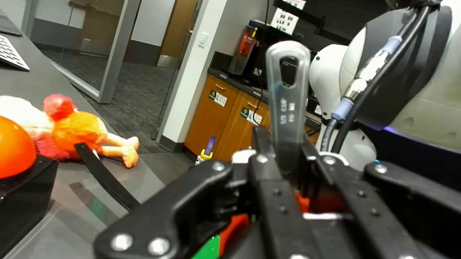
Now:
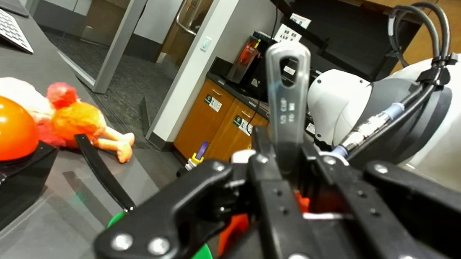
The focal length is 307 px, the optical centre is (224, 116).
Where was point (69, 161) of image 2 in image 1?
[75, 173]
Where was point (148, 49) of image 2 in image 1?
[148, 53]
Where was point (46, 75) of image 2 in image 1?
[45, 90]
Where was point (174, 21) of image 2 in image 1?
[169, 23]
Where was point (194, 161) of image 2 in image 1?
[203, 157]
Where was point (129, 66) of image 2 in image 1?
[131, 73]
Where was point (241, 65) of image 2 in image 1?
[241, 56]
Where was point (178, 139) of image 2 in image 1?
[188, 139]
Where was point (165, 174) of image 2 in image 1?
[179, 175]
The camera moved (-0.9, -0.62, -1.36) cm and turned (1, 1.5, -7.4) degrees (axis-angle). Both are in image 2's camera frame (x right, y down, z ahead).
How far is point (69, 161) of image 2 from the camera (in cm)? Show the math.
In image 1: (75, 173)
Lens distortion: small
With the camera's turn undone = (75, 173) rotated by (-1, -1.5, 7.4) degrees = (58, 159)
Disparity in x = 58 - 69 = -11 px
Pixels from centre = 58 - 224 = -166 px
Depth = (focal length * move right - pixels from centre * move ahead) / disparity = (307 * (-0.9) - (-166) * (-1.36)) / (-11) = (-276.3 - 225.76) / (-11) = -502.06 / (-11) = 45.6 cm
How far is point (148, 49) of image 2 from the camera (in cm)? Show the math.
In image 1: (148, 53)
Lens distortion: small
With the camera's turn undone = (148, 53) rotated by (-1, -1.5, 7.4) degrees = (148, 48)
Disparity in y = 48 - 49 = -1 px, too small to triangulate
Estimated depth ≈ 521.8 cm
